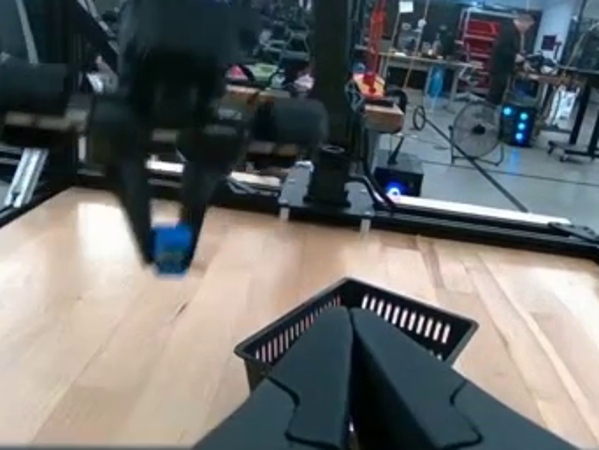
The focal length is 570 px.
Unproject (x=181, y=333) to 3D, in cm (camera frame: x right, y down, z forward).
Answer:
(-9.5, 8.7, 45.7)

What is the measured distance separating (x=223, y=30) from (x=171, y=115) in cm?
5.3

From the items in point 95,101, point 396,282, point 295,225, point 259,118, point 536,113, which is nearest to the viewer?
point 95,101

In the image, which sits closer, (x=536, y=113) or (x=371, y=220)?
(x=371, y=220)

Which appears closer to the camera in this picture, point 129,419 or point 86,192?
point 129,419

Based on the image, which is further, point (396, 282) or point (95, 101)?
point (396, 282)

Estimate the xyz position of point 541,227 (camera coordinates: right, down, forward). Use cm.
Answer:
(34.0, 0.4, 79.7)

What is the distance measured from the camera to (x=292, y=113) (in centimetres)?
34.6

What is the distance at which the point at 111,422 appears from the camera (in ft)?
1.136

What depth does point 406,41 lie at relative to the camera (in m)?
4.492

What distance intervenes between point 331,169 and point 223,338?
0.360 metres

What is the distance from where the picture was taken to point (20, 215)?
2.133 feet

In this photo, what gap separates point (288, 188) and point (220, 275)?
0.849ft

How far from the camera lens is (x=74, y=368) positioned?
393 millimetres

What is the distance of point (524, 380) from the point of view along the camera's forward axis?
45.3 centimetres

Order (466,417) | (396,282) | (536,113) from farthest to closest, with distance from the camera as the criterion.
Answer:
1. (536,113)
2. (396,282)
3. (466,417)

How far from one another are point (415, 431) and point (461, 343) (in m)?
0.349

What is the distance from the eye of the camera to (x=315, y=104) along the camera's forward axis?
34.7 centimetres

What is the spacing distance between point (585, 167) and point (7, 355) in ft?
16.204

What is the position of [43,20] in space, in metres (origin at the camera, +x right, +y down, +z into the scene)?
(-0.318, -0.254, 0.709)

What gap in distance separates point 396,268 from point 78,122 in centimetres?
41.6

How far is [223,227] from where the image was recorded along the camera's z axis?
2.281ft

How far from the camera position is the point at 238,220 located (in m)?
0.723
